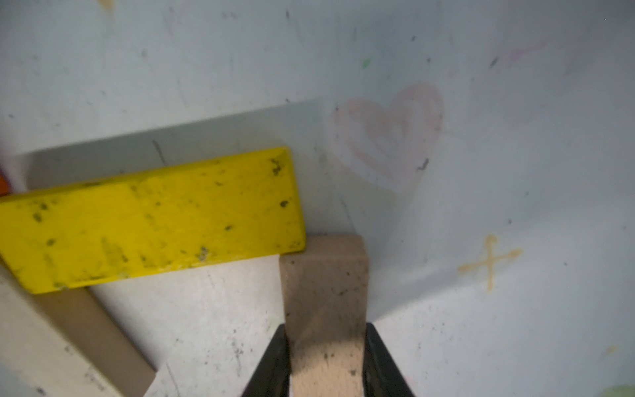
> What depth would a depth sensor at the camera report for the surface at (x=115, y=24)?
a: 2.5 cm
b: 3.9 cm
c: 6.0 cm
c
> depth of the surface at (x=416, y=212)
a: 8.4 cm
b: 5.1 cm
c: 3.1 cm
a
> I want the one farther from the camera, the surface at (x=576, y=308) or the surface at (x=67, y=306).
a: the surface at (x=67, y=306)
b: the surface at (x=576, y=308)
b
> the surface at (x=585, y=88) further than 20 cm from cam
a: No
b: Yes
a
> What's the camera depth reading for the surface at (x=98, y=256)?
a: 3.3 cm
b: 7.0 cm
b
